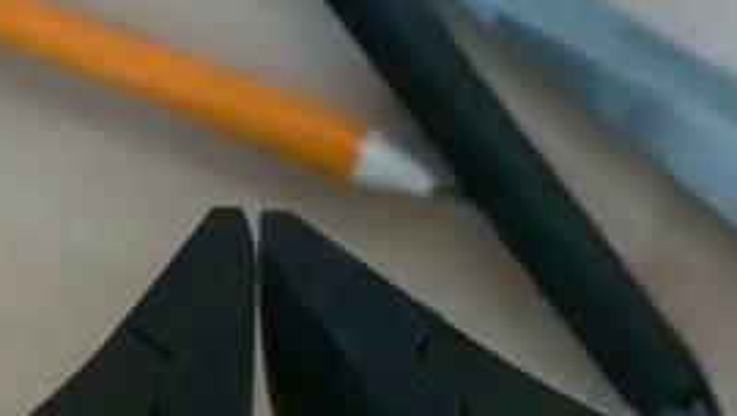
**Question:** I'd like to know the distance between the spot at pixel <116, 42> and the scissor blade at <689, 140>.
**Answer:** 7.3 centimeters

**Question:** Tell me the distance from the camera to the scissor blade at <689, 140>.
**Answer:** 11.3 centimeters

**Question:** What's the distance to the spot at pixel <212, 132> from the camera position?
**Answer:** 12.1 centimeters

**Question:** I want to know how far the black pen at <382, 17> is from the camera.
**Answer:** 10.9 centimeters

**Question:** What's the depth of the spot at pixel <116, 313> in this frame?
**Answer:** 12.8 centimeters

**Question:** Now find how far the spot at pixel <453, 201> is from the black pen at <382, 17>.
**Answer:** 2.6 centimeters

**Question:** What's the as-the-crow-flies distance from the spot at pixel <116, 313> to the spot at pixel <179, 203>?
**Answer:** 2.0 centimeters

